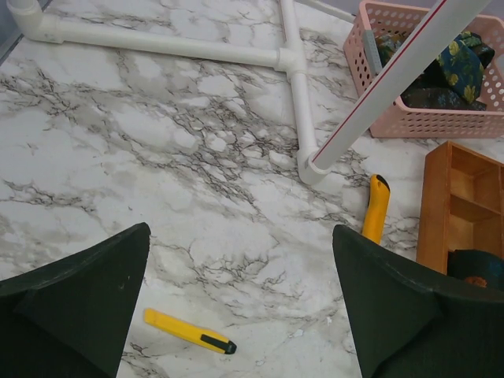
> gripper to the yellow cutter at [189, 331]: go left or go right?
left
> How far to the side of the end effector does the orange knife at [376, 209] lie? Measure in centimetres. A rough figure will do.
17 cm to the right
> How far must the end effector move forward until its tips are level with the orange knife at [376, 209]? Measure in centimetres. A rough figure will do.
about 17 cm
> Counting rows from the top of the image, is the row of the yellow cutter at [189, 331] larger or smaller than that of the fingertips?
larger
